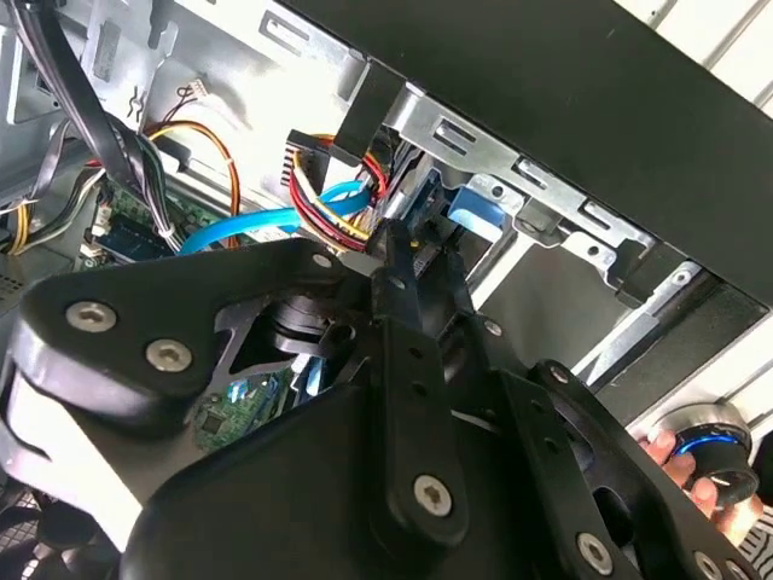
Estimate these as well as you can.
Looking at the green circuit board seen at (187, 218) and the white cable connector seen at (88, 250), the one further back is the white cable connector.
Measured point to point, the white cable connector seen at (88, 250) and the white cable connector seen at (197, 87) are 12.6 cm apart.
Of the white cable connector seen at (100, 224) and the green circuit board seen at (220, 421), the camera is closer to the white cable connector.
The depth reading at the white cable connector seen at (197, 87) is 27.9 cm.
